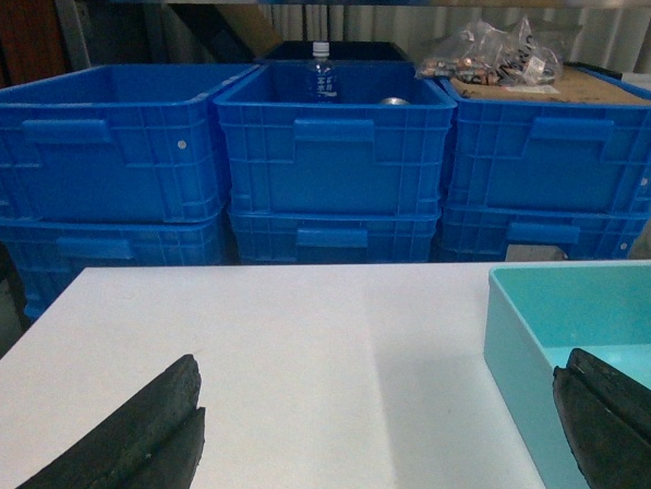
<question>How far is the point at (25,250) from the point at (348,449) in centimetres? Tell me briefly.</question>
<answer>Straight line: 55.2 centimetres.</answer>
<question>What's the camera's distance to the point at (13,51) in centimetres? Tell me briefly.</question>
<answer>Roughly 85.3 centimetres.</answer>
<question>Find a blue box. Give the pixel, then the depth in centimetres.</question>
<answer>(520,337), 34.2 centimetres</answer>
